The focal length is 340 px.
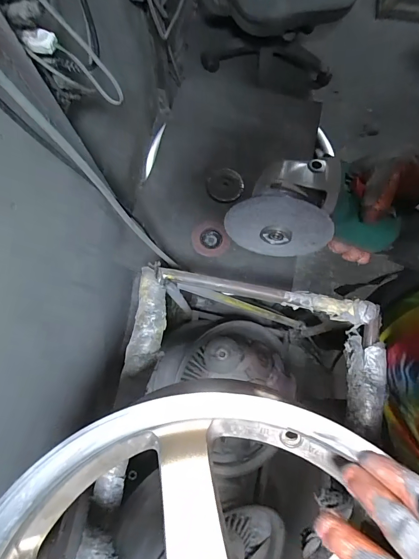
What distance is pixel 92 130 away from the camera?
830mm

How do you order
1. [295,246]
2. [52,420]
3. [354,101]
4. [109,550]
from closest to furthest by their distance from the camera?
1. [295,246]
2. [109,550]
3. [52,420]
4. [354,101]

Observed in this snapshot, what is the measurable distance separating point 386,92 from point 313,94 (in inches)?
10.66

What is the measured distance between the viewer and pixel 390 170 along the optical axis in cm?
31.9

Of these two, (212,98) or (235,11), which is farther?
(235,11)

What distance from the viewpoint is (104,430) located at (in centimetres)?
27.4

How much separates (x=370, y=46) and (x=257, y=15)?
1.766 feet

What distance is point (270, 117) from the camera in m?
0.85

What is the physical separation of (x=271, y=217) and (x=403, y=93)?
1379mm

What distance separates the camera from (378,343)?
463 mm

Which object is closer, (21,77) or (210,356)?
(21,77)

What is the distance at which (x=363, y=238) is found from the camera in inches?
13.56

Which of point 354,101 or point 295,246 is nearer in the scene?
point 295,246

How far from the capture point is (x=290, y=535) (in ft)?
3.04

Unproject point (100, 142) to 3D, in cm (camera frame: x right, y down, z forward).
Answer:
(-27.9, -35.0, 87.1)

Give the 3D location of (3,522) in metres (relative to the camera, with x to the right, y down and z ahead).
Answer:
(-0.157, 0.184, 0.259)

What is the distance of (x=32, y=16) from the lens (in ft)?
1.35

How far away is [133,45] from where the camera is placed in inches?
40.01

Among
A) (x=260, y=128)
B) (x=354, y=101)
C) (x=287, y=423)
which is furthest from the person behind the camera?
(x=354, y=101)

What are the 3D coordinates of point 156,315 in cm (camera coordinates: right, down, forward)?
(-7.5, 5.1, 48.3)

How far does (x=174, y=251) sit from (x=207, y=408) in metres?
0.56

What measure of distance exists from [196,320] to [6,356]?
47.8 centimetres

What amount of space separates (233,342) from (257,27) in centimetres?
93.1
